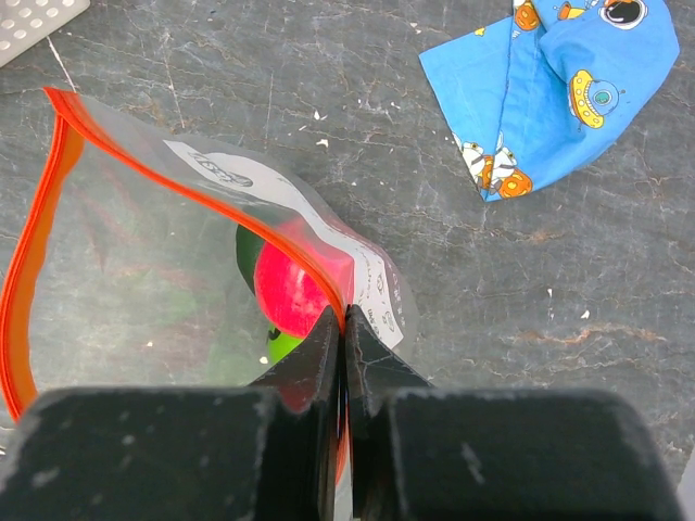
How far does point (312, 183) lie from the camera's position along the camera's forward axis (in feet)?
1.254

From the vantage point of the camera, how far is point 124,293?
14.04 inches

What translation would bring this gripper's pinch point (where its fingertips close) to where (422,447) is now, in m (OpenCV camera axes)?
(0.008, -0.002, -0.117)

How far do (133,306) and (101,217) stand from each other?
0.079m

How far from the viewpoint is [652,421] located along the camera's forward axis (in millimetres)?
446

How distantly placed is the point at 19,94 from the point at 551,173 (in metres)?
0.464

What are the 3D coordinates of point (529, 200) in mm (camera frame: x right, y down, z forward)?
(180, -61, 418)

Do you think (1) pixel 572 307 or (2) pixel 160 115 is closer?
(2) pixel 160 115

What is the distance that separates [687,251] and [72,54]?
62.3cm

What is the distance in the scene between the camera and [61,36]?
34.6 cm

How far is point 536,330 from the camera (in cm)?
42.1

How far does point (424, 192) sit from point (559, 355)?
216 millimetres

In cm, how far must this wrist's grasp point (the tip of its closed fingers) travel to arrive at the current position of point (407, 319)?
25.8

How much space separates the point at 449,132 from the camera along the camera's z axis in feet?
1.323

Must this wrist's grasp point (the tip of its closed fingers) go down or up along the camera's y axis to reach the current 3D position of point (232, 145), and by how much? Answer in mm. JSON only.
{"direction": "up", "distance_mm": 118}

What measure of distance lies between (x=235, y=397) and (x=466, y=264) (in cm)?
39.4

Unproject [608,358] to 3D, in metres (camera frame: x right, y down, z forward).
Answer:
(0.271, 0.101, 0.436)

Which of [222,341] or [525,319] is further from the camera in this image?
[525,319]

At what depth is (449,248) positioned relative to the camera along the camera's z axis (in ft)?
1.328

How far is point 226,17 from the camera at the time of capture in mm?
368

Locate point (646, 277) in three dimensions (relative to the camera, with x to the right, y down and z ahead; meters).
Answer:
(0.315, 0.016, 0.442)

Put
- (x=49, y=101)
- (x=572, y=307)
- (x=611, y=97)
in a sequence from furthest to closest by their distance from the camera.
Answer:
1. (x=572, y=307)
2. (x=611, y=97)
3. (x=49, y=101)

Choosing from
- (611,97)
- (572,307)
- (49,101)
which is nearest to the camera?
(49,101)

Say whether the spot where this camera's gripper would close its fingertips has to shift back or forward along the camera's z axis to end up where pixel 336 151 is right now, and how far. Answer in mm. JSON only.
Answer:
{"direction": "forward", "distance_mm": 236}

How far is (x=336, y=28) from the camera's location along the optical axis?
384 mm

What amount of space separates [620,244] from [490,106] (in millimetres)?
199

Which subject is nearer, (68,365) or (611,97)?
(68,365)
